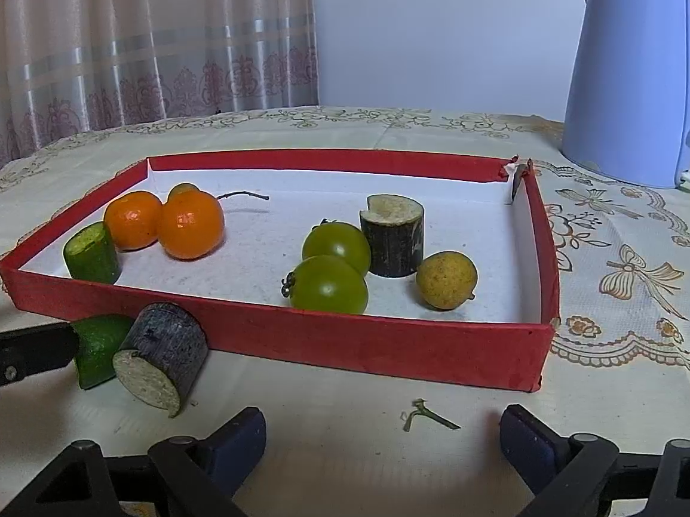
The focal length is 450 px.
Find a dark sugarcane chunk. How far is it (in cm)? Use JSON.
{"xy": [392, 223], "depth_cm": 22.8}
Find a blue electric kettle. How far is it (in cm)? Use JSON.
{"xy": [634, 126], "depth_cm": 37.2}
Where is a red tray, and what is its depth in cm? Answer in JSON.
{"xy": [502, 355], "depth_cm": 16.6}
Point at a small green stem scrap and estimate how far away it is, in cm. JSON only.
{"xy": [422, 409], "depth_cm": 17.2}
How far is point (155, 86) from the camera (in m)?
0.89
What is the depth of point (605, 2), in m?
0.33
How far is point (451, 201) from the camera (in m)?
0.32
